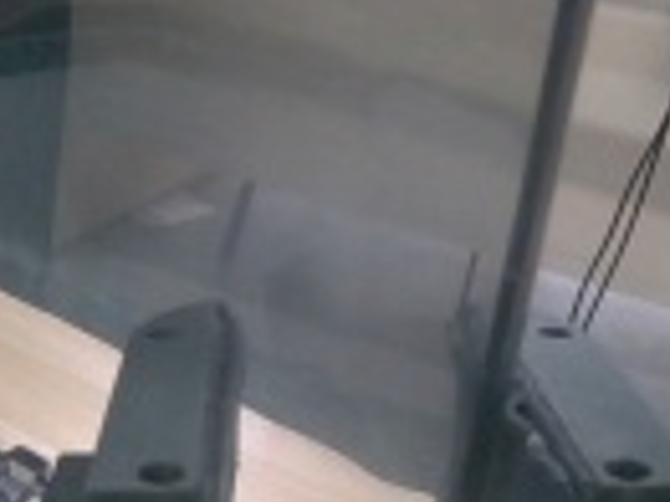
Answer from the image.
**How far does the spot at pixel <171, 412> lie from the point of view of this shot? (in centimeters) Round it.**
Close to 9 cm.

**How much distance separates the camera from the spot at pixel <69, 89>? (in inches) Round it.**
The camera is 5 in from the spot at pixel <69, 89>.

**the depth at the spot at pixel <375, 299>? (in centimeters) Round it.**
The spot at pixel <375, 299> sits about 9 cm away.

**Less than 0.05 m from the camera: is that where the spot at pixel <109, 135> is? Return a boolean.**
false

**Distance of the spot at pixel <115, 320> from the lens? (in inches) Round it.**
Roughly 5 in.

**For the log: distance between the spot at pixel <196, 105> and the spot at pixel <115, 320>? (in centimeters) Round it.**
Looks like 3 cm.

